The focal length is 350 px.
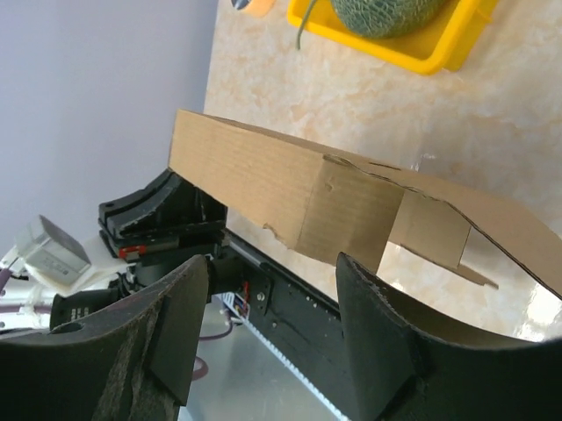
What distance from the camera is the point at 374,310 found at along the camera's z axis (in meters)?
0.092

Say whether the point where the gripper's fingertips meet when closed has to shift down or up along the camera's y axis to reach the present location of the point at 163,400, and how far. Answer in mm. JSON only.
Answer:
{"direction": "down", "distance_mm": 28}

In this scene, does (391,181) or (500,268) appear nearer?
(391,181)

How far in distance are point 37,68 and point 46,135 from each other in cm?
12.1

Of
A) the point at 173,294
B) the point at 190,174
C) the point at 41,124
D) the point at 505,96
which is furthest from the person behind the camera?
the point at 41,124

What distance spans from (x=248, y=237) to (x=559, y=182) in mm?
465

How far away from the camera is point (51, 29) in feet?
2.035

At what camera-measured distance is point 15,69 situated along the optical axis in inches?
23.92

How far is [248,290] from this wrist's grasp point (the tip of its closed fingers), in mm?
491

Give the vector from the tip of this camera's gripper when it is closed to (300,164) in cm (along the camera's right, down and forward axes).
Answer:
(1.3, -4.4, 1.8)

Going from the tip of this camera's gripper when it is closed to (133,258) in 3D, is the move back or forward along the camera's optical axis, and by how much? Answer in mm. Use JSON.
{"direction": "forward", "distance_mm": 115}

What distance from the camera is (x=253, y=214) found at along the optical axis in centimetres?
19.3

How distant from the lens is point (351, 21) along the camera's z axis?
0.335m

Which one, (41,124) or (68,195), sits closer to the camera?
(41,124)

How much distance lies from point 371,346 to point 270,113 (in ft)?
1.758

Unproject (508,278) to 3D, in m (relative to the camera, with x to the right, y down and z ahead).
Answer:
(0.208, 0.060, 0.311)

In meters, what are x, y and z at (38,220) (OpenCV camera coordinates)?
(-0.177, 0.005, 0.248)

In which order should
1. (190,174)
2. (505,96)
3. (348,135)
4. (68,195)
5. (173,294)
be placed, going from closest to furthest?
1. (173,294)
2. (190,174)
3. (505,96)
4. (348,135)
5. (68,195)

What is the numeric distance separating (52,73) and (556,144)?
0.778m

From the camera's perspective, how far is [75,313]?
0.944ft

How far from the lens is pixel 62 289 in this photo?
244 millimetres

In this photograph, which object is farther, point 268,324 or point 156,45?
point 156,45

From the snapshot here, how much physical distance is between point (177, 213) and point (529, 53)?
13.26 inches

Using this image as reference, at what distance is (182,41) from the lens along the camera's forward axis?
75.8cm

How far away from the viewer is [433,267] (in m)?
0.367

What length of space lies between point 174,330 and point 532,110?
342 mm

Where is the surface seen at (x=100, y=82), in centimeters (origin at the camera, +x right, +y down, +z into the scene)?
(-36.5, -26.5, 69.0)
